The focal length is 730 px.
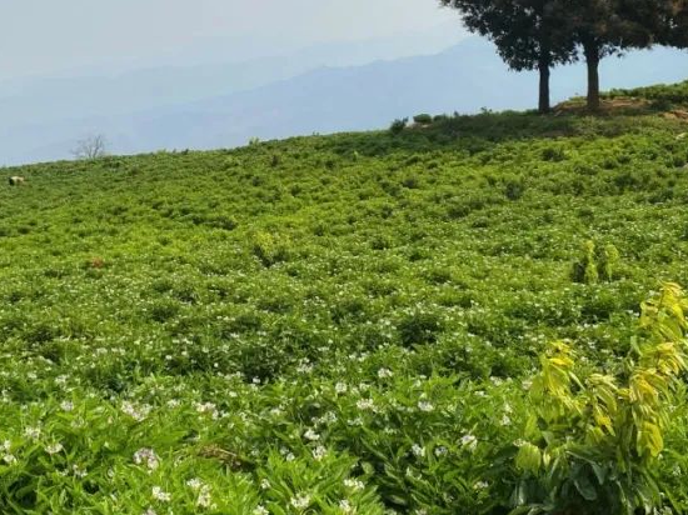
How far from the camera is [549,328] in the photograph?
33.2ft

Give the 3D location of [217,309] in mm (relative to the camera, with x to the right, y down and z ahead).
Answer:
(-2105, 846, 11820)

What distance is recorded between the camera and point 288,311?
457 inches

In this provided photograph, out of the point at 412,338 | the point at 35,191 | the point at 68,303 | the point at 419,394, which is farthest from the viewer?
the point at 35,191

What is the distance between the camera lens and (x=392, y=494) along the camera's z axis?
5.15 metres

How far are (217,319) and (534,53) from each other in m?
30.3

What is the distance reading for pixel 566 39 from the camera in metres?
34.6

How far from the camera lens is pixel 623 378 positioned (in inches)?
301

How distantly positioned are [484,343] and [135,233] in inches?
644

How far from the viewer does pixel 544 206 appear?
70.5ft

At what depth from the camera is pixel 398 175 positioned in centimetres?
2706

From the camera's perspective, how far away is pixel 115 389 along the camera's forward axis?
8.48 m

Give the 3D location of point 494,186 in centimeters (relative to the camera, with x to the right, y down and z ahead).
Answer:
(480, -232, 2405)

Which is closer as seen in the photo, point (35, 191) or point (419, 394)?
point (419, 394)

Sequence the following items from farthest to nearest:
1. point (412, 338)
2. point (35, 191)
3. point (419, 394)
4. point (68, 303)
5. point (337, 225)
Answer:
point (35, 191), point (337, 225), point (68, 303), point (412, 338), point (419, 394)

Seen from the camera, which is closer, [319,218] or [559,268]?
[559,268]

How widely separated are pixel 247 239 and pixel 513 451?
1552 centimetres

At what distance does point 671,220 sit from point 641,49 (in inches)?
881

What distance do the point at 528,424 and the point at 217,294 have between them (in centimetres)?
938

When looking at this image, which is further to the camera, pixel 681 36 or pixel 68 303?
pixel 681 36

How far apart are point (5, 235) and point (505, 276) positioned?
60.6 ft

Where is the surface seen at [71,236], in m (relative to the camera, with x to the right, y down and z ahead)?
(-9.06, -0.68, 23.30)

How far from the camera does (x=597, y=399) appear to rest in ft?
15.7
